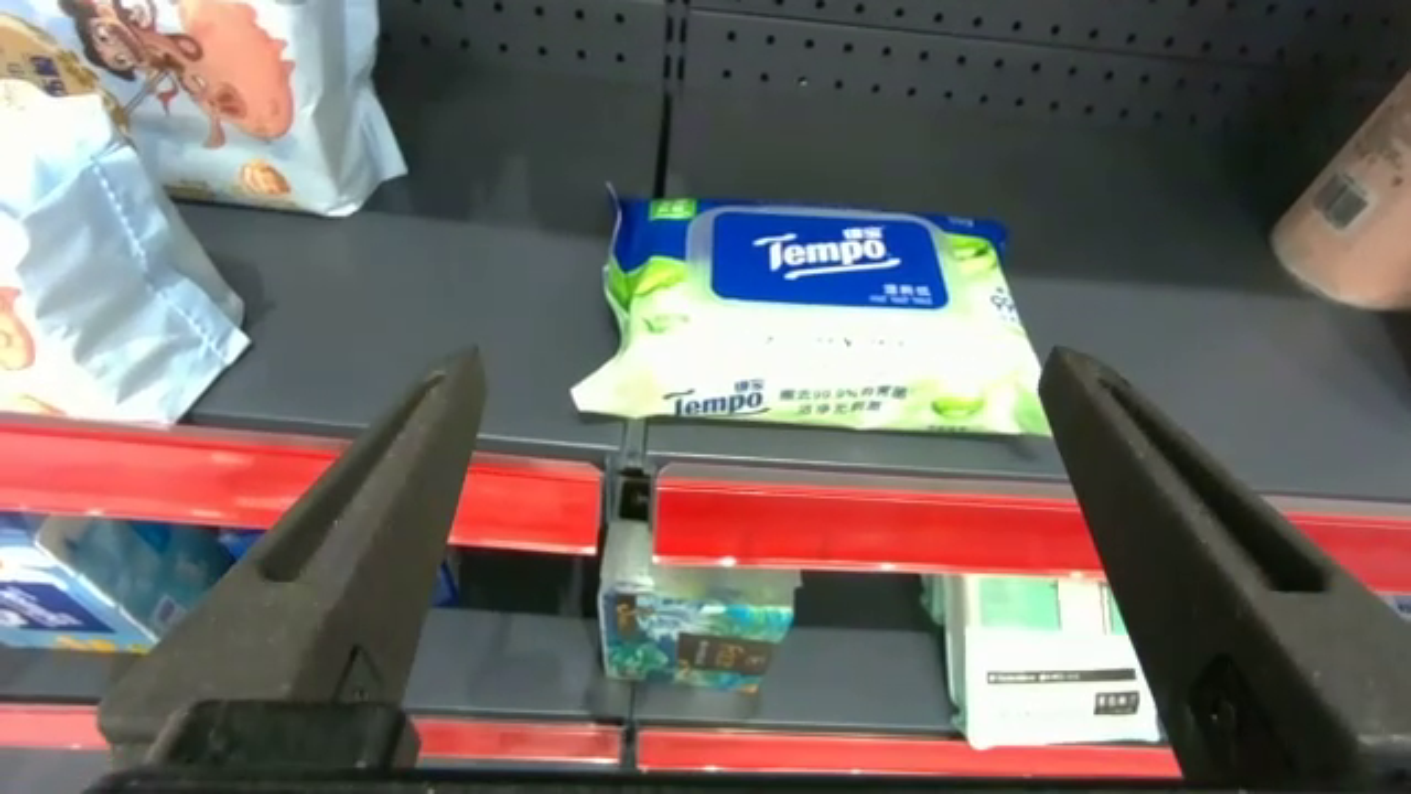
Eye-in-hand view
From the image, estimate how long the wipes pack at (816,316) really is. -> roughly 173mm
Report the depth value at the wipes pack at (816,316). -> roughly 290mm
